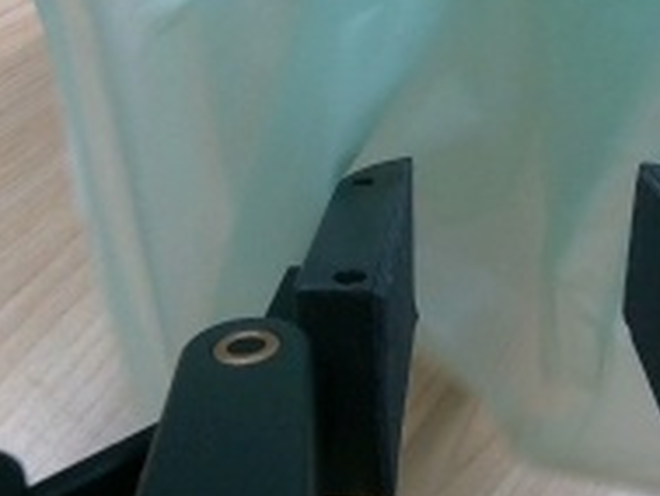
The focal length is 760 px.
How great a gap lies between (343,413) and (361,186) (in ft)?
0.113

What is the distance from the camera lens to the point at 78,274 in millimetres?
221

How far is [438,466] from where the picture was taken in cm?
19.0

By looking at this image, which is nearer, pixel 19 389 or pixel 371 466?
pixel 371 466

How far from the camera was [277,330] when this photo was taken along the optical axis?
0.076 m

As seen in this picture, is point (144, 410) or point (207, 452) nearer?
point (207, 452)

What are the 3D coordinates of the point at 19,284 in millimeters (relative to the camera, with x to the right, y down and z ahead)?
(-82, 9, 220)

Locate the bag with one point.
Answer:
(466, 47)

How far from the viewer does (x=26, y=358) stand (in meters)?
0.209

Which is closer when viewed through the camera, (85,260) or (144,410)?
(144,410)

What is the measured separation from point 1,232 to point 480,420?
5.63 inches

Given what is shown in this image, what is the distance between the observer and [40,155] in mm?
243

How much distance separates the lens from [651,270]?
0.308 feet

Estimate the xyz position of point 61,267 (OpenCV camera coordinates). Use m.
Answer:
(-0.072, 0.005, 0.222)

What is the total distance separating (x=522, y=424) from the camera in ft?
0.631

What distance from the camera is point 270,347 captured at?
7.4 centimetres

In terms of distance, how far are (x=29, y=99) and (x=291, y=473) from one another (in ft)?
0.738
